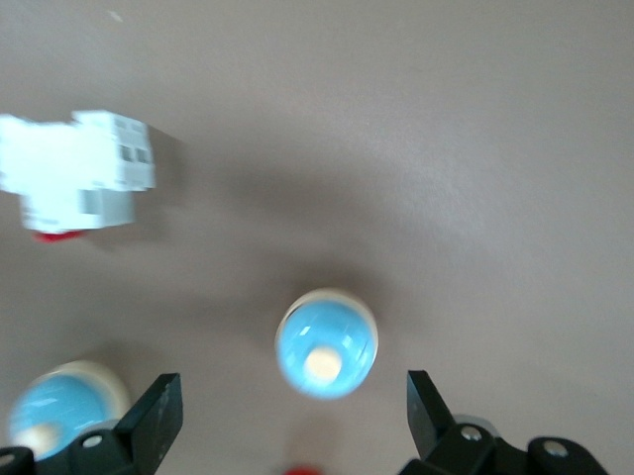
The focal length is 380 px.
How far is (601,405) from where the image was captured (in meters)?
0.24

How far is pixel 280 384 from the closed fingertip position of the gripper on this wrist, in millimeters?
107

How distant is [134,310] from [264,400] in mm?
110

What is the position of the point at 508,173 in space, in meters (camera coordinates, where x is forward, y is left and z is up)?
(0.228, -0.113, 0.039)

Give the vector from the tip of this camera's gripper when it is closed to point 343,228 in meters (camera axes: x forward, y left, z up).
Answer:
(0.079, -0.026, 0.067)

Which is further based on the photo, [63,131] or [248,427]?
[248,427]

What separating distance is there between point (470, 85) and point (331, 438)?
9.66 inches

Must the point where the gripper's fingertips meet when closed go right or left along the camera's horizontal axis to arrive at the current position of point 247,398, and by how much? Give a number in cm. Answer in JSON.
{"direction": "left", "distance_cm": 3.9}

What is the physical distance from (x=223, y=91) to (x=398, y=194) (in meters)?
0.13

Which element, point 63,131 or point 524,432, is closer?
point 63,131

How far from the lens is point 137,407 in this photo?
0.12 meters

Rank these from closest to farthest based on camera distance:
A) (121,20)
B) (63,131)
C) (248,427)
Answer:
(63,131), (121,20), (248,427)

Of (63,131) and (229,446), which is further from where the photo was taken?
(229,446)

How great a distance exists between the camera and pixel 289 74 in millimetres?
232

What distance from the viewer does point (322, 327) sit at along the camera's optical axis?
0.721 ft

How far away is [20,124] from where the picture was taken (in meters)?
0.22

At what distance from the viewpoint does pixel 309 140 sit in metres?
0.24

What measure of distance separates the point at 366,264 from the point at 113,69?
0.666ft

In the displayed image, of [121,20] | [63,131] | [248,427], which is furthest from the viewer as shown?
[248,427]

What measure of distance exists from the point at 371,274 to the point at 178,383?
0.443 ft

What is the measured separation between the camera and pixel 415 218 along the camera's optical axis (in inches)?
9.35

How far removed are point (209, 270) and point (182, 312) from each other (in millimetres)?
36

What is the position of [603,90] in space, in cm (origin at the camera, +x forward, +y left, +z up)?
(21.7, -16.3, 8.5)

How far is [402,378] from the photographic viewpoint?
253mm

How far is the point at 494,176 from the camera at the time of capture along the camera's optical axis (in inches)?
9.04

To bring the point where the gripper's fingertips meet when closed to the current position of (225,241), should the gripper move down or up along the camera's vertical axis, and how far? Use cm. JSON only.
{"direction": "up", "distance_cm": 5.8}

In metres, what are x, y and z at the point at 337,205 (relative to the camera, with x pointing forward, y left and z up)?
(0.241, -0.011, 0.021)
